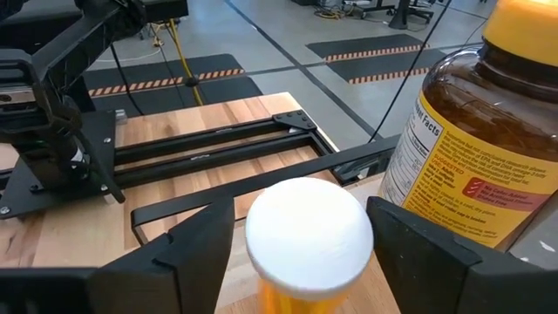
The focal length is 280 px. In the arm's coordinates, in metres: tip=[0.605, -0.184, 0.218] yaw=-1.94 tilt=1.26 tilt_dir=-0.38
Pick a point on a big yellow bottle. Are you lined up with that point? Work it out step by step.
Big yellow bottle: pixel (476, 149)
Where the gripper would land if it went straight down: (304, 206)
Offset right in the image ≈ 0.063 m
Offset up in the image ≈ 0.011 m
Image right, in the arm's axes = (cos(yaw), sin(yaw)) = (cos(-1.94), sin(-1.94)) = (-0.361, -0.933)
Image up, in the arm's axes = (-sin(yaw), cos(yaw)) = (0.933, -0.361)
Move = offset right * image right + offset up * image up = 0.063 * (-0.361, -0.933) + 0.011 * (0.933, -0.361) = (-0.012, -0.063) m
Goal = tip + move = (0.605, -0.184) + (-0.012, -0.063) = (0.593, -0.247) m
Distance to move = sqrt((-0.012)^2 + (-0.063)^2) = 0.064 m
Lined up (within 0.02 m)? 0.064 >= 0.02, so no
